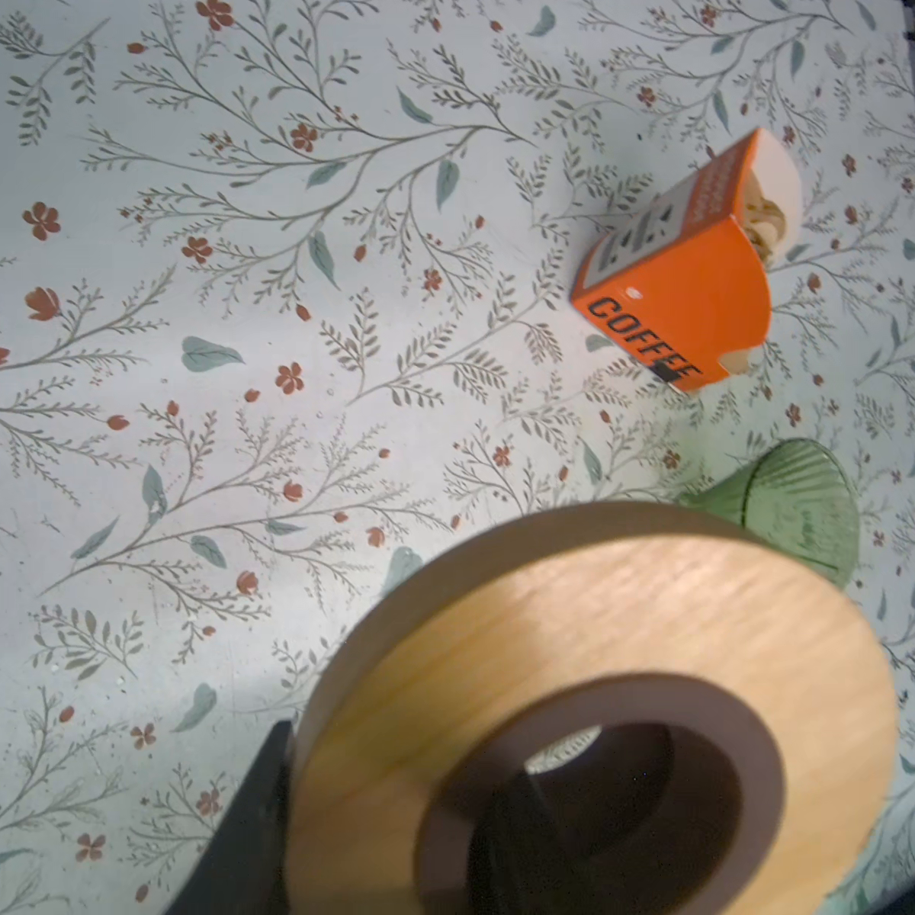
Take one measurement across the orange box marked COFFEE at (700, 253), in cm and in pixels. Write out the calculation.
True span ~ 9.5 cm
Opposite edges: (655, 197), (766, 334)
Span in pixels = sqrt((766 - 655)**2 + (334 - 197)**2) = 176 px
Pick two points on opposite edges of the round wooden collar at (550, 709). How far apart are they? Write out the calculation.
True span ~ 9.2 cm
Opposite edges: (307, 709), (896, 709)
Span in pixels = 896 - 307 = 589 px
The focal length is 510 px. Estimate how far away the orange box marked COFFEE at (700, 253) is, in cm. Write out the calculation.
Depth = focal length * true span / span in pixels = 510 * 9.5 / 176 = 27.5 cm
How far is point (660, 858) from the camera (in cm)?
9.2
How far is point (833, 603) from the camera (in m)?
0.073
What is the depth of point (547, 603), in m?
0.067
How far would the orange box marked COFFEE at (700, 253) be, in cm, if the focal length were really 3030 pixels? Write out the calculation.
Depth = focal length * true span / span in pixels = 3030 * 9.5 / 176 = 163.6 cm
